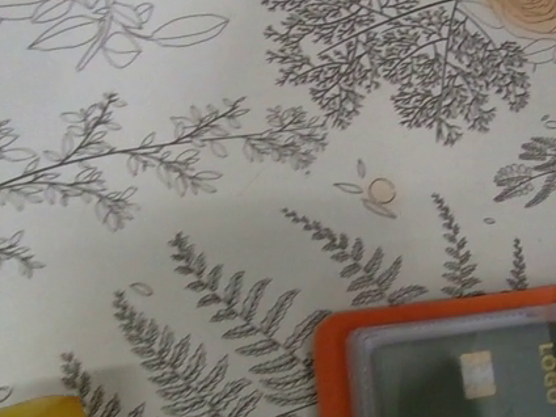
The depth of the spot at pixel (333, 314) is 133 millimeters.
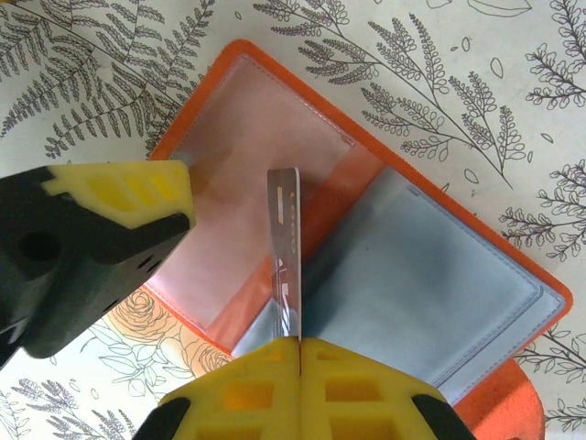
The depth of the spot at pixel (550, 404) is 135 millimeters.
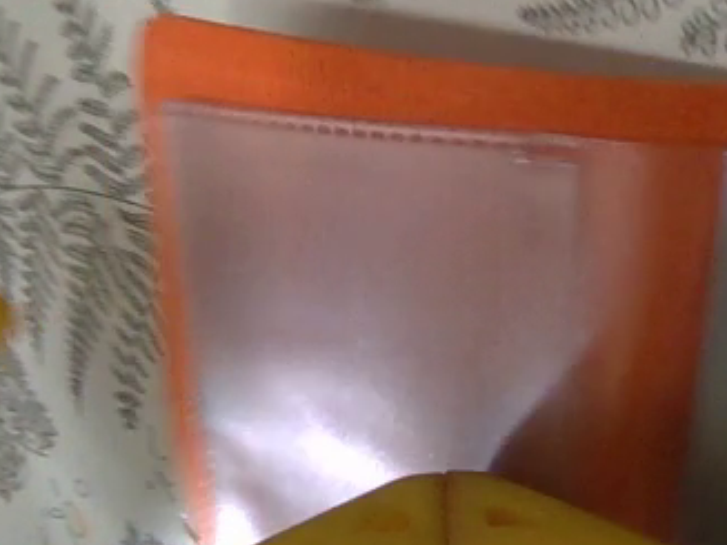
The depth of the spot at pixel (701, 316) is 80 millimeters.
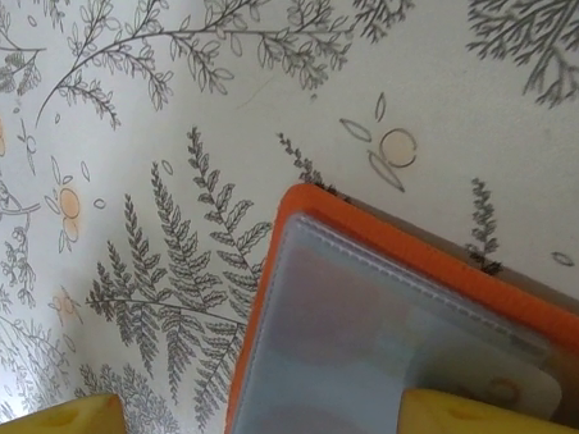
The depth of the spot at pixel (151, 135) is 139 millimeters.
